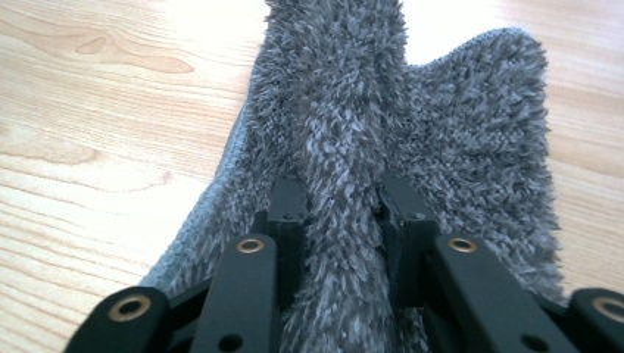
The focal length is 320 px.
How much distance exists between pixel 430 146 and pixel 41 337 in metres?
0.14

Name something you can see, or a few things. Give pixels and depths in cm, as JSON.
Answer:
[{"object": "fluffy cloth", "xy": [345, 184], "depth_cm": 8.6}]

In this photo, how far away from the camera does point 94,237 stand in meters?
0.11

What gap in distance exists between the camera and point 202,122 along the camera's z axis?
138 mm

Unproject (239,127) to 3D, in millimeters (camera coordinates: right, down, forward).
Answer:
(-26, -17, 114)

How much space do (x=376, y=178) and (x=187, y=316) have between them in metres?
0.06

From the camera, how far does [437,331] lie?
0.200 feet

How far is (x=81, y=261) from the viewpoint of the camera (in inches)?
4.20

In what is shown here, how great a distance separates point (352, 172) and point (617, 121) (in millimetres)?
140

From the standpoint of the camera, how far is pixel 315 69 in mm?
109

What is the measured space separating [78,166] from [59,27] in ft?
0.33

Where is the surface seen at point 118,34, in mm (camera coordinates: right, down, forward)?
(-103, -76, 169)

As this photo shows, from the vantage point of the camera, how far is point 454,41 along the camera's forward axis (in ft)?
0.56

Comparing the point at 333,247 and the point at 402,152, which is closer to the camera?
the point at 333,247

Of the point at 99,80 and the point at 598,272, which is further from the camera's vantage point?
the point at 99,80

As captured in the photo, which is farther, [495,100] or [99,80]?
[99,80]

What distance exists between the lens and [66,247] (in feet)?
0.36

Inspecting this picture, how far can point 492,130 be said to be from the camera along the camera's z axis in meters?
0.11
